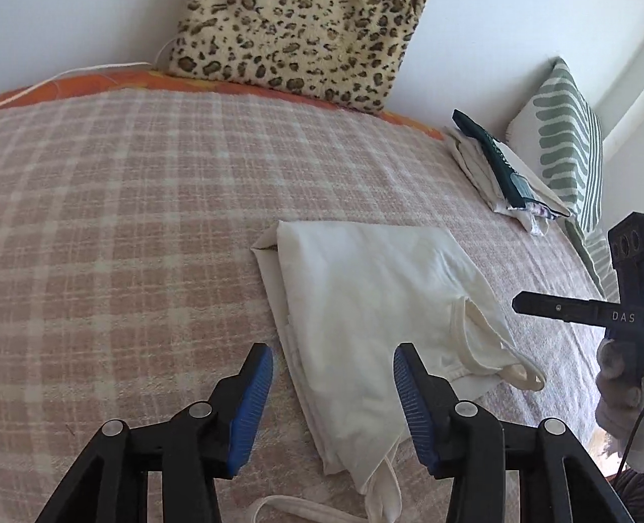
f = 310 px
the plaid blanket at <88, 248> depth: 15.9 cm.
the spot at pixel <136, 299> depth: 15.5 cm.
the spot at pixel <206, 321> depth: 16.6 cm.
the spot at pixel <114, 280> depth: 15.6 cm.
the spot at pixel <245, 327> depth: 17.3 cm.
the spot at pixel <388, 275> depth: 22.2 cm.
